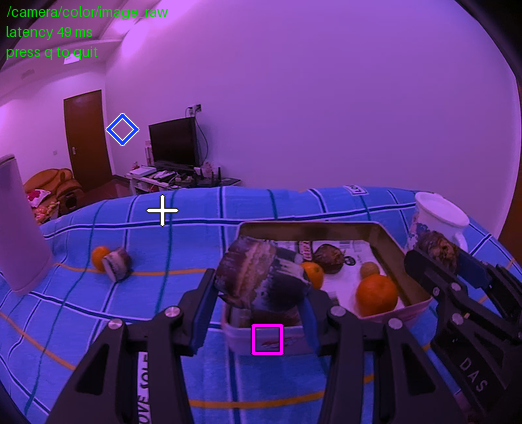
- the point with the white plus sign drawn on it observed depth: 0.3 metres
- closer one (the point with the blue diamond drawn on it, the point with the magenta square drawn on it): the point with the magenta square drawn on it
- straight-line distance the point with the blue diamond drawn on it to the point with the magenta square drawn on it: 3.6 metres
